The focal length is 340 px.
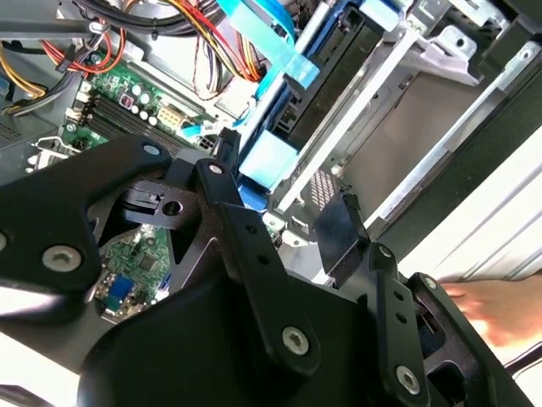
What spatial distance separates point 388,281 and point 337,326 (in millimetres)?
27

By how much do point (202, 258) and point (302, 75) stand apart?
0.230 feet

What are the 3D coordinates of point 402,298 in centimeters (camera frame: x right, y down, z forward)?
(3.8, 2.8, 9.5)

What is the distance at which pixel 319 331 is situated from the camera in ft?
0.252

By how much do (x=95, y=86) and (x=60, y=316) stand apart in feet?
0.980

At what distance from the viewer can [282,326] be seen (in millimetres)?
65

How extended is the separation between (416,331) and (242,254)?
0.162 ft

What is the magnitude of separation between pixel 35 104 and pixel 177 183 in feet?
0.913

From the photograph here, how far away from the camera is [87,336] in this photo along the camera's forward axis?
0.061 m

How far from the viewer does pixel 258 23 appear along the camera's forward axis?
0.113m

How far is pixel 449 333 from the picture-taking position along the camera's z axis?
10.4 cm

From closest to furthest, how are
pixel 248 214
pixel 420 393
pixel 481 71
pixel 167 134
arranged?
pixel 420 393, pixel 248 214, pixel 481 71, pixel 167 134

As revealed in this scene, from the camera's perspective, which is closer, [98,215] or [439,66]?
[98,215]

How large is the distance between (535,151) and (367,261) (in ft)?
1.010

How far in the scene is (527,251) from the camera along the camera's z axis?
0.366 meters

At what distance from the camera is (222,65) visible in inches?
11.16

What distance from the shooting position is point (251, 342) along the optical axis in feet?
0.207

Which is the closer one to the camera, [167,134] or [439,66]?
[439,66]

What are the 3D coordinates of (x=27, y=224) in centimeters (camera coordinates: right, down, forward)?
(-4.6, 0.4, 6.4)

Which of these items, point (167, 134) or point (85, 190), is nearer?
point (85, 190)

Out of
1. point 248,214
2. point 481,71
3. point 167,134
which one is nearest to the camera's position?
point 248,214

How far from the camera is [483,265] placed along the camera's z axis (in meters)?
0.378

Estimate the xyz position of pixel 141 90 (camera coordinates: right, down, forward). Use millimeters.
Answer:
(-114, -100, 298)
